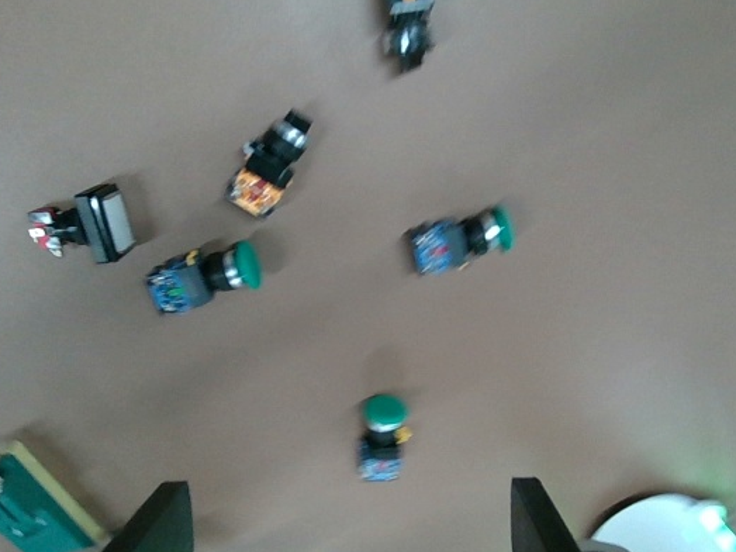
If you measured straight from the point at <698, 159> to the switch at pixel <18, 514> with a ruler, what would you get (centimetres)? -> 63.2
depth of the switch at pixel <18, 514>
(Unit: centimetres) -> 43.6
Say the depth of the point at <698, 159>. (Unit: centimetres) -> 45.4
Camera distance of the point at <501, 265> (centimetres)? -> 46.5
Checking: how far is the point at <420, 2> from my camera right now (centimetres)? -> 35.0
how far is it the point at <501, 265> to the point at <27, 463>
(Unit: centimetres) -> 43.3
